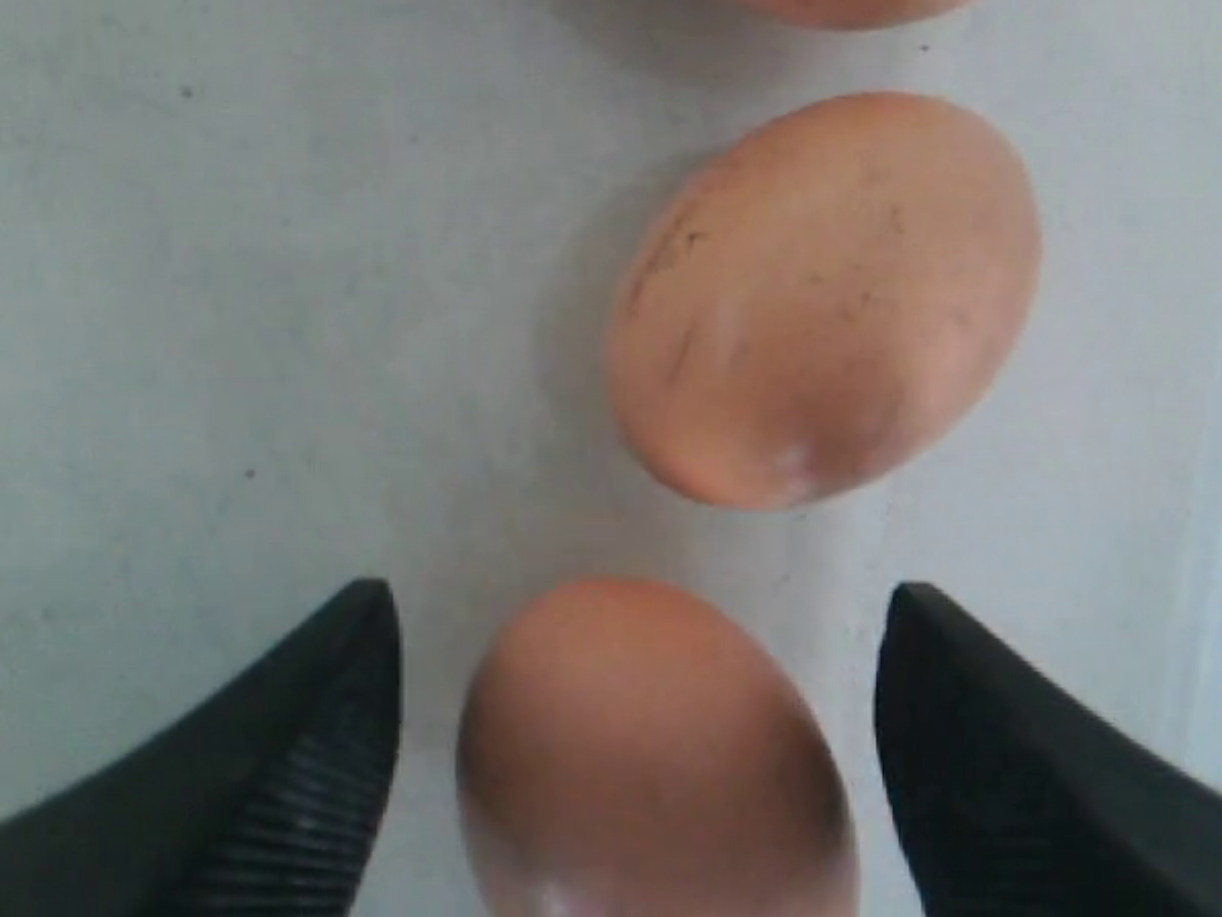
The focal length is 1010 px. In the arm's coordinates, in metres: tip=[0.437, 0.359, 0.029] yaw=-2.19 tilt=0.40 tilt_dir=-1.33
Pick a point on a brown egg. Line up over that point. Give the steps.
Brown egg: pixel (645, 756)
Going straight down, the gripper lands at: (647, 653)
Offset right in the picture ~ -0.006 m
Offset up in the picture ~ -0.004 m
Picture right, in the arm's axes = (cos(yaw), sin(yaw)) = (cos(-2.19), sin(-2.19)) = (-0.580, -0.814)
Picture up, in the arm's axes = (-sin(yaw), cos(yaw)) = (0.814, -0.580)
Move = offset right * picture right + offset up * picture up = -0.006 * (-0.580, -0.814) + (-0.004) * (0.814, -0.580) = (0.000, 0.007) m
Goal = tip + move = (0.437, 0.359) + (0.000, 0.007) = (0.437, 0.366) m
Distance to move = sqrt(0.000**2 + 0.007**2) = 0.007 m
Lined up to begin with (within 0.02 m)? 0.007 < 0.02, so yes
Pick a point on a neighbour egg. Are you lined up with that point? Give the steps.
Neighbour egg: pixel (830, 303)
Going straight down, the gripper lands at: (647, 653)
Offset right in the picture ~ 0.015 m
Offset up in the picture ~ 0.041 m
Picture right, in the arm's axes = (cos(yaw), sin(yaw)) = (cos(-2.19), sin(-2.19)) = (-0.580, -0.814)
Picture up, in the arm's axes = (-sin(yaw), cos(yaw)) = (0.814, -0.580)
Move = offset right * picture right + offset up * picture up = 0.015 * (-0.580, -0.814) + 0.041 * (0.814, -0.580) = (0.025, -0.036) m
Goal = tip + move = (0.437, 0.359) + (0.025, -0.036) = (0.462, 0.323) m
Distance to move = sqrt(0.025**2 + (-0.036)**2) = 0.044 m
Lined up (within 0.02 m)? 0.044 >= 0.02, so no
